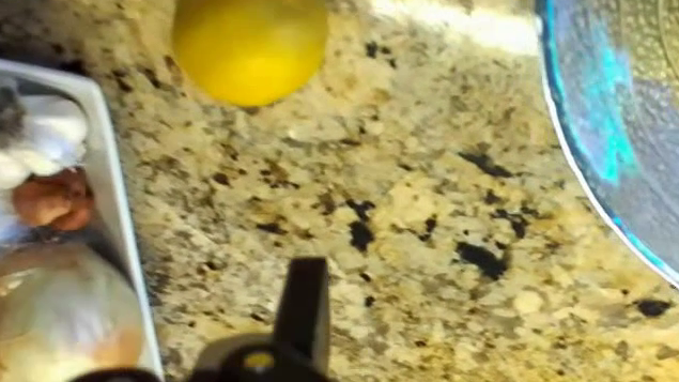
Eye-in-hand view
Give the depth of the single table apple at [249, 30] relative to the camera.
a) 16 centimeters
b) 29 centimeters
Answer:
b) 29 centimeters
Estimate the distance between the camera and the spot at [147, 181].
a) 137 centimeters
b) 24 centimeters
c) 43 centimeters
d) 77 centimeters
Answer:
c) 43 centimeters
If you stretched a string from the single table apple at [249, 30] straight to the spot at [605, 71], how long would it be?
a) 18 centimeters
b) 13 centimeters
Answer:
b) 13 centimeters
Quick one: the spot at [650, 33] or the spot at [257, 227], which is farther out from the camera?
a) the spot at [257, 227]
b) the spot at [650, 33]
Answer:
a) the spot at [257, 227]
The spot at [72, 357]: more than 100 centimeters from the lens or not?
a) Yes
b) No
Answer:
b) No
Range to the spot at [605, 71]?
a) 23 centimeters
b) 44 centimeters
Answer:
a) 23 centimeters
What's the depth of the spot at [193, 303] in this frame?
a) 49 centimeters
b) 87 centimeters
Answer:
a) 49 centimeters
From this vantage point, how far off is the spot at [295, 120]?
a) 38 centimeters
b) 85 centimeters
c) 25 centimeters
d) 57 centimeters
Answer:
a) 38 centimeters
